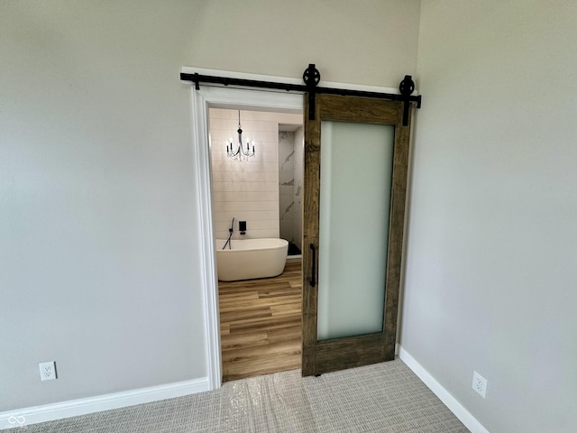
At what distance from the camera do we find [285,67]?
167 cm

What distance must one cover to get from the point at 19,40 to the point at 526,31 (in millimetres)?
2604

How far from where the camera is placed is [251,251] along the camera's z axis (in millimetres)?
3820

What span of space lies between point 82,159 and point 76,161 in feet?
0.12

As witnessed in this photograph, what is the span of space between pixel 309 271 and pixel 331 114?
116 centimetres

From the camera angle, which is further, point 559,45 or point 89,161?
point 89,161

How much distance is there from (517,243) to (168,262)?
2.05 meters

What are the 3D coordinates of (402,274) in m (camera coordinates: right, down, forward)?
(0.99, 0.51, 2.13)

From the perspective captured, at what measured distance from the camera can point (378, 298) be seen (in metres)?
2.13

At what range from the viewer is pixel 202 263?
171 centimetres

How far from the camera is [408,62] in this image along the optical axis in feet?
6.14

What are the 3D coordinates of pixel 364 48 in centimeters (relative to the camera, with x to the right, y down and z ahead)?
(55, -122, 178)

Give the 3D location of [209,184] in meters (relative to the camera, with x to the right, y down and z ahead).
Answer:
(-0.53, -0.22, 1.66)

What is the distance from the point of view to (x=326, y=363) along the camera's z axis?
2012mm

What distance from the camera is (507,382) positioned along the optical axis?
1.35m

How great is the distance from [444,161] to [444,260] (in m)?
0.70

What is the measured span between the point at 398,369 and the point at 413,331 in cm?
35

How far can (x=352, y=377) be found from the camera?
1.99 meters

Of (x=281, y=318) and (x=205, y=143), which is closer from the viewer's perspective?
(x=205, y=143)

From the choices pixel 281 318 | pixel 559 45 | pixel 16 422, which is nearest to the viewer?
pixel 559 45

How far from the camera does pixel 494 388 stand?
1.42 m

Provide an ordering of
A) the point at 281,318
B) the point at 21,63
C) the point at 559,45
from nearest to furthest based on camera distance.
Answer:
the point at 559,45 < the point at 21,63 < the point at 281,318
